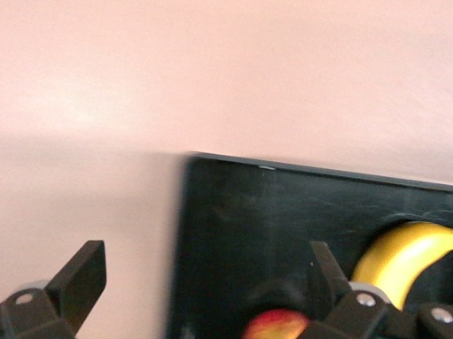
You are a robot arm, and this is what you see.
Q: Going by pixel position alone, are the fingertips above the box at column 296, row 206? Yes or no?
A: no
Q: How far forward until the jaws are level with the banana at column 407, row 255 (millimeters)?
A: 133 mm
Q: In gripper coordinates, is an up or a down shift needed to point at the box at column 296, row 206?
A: down
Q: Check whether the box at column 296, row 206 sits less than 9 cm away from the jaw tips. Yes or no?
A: no
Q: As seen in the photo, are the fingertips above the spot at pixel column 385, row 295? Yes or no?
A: yes
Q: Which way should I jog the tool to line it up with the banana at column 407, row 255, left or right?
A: right
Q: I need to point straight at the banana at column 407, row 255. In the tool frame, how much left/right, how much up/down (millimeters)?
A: right by 169 mm, then down by 60 mm
